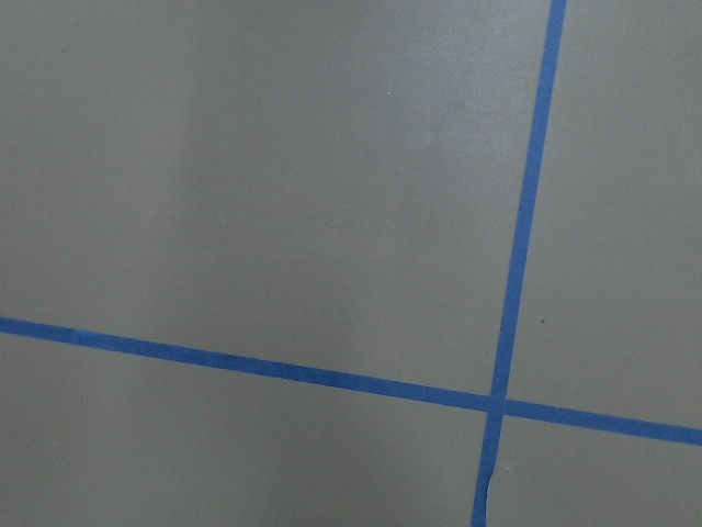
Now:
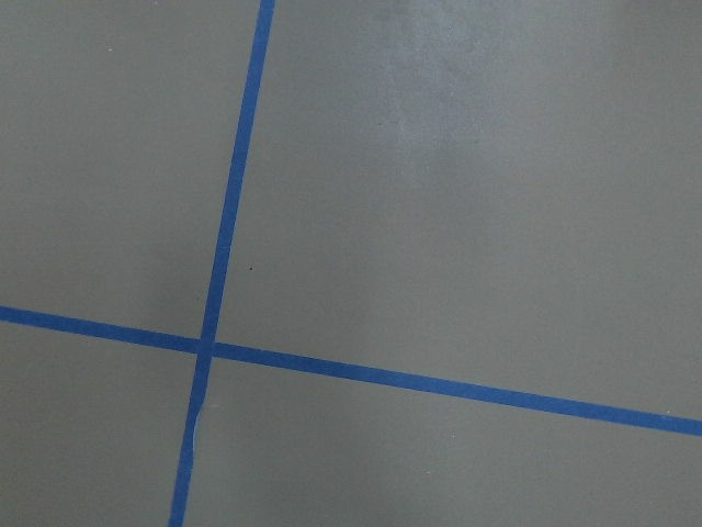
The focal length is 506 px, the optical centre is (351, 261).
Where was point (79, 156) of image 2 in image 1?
[358, 202]
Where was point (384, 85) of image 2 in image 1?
[674, 130]
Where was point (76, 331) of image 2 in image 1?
[358, 387]
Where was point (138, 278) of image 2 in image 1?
[423, 330]
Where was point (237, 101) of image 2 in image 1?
[522, 146]
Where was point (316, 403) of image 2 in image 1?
[616, 466]
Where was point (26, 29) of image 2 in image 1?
[300, 69]
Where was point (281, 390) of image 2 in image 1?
[578, 452]
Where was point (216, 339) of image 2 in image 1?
[508, 396]
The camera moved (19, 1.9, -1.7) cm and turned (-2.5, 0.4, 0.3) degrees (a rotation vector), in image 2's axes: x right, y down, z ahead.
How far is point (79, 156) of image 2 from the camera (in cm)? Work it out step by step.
In image 1: (358, 202)
Lens distortion: small
With the camera's turn undone = (358, 202) rotated by (2.5, -0.4, -0.3) degrees = (354, 179)
Shift in x = 354 - 79 = 275 px
Pixels from centre = 354 - 351 = 3 px
Depth = (focal length · move right - pixels from centre · move ahead) / shift = (506 · 19 - 3 · (-1.7)) / 275 = (9614 - (-5.1)) / 275 = 9619.1 / 275 = 35.0 cm
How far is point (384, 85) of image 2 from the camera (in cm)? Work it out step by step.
In image 1: (674, 130)
Lens distortion: small
With the camera's turn undone = (674, 130) rotated by (2.5, -0.4, -0.3) degrees = (672, 105)
Shift in x = 672 - 384 = 288 px
Pixels from centre = 672 - 351 = 321 px
Depth = (focal length · move right - pixels from centre · move ahead) / shift = (506 · 19 - 321 · (-1.7)) / 288 = (9614 - (-545.7)) / 288 = 10159.7 / 288 = 35.3 cm
